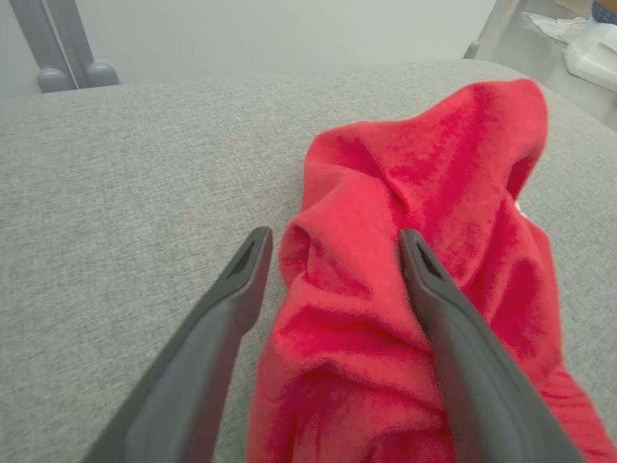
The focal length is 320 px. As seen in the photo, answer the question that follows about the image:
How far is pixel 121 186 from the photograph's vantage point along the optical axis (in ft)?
0.560

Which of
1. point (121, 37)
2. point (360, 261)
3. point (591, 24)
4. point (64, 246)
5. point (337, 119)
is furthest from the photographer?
point (591, 24)

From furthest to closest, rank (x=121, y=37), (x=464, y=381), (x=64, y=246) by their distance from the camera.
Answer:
(x=121, y=37) > (x=64, y=246) > (x=464, y=381)

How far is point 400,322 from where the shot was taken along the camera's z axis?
79 mm

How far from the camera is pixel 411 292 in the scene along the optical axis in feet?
0.278

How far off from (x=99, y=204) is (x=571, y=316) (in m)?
0.258

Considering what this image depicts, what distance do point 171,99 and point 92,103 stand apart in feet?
0.175

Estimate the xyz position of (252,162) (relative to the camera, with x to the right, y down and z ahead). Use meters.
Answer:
(-0.034, -0.043, 0.195)

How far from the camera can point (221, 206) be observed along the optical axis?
170mm

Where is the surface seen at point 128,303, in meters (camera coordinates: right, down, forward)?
(-0.074, 0.030, 0.133)

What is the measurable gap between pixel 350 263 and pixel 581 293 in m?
0.175

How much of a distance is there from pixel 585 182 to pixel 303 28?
56.8 cm

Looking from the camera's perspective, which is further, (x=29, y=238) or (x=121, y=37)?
(x=121, y=37)

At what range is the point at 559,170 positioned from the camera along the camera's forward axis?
0.824 ft

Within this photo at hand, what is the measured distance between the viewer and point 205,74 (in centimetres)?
58.3

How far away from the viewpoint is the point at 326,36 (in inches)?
25.24

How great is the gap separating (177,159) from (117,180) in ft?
0.111

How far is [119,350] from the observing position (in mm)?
121

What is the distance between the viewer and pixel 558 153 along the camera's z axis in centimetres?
27.1

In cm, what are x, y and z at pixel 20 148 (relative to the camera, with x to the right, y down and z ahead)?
(-16.8, -4.9, 18.3)

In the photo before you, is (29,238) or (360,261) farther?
(29,238)

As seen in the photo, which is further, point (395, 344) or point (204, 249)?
point (204, 249)

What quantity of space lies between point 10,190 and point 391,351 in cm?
19.8
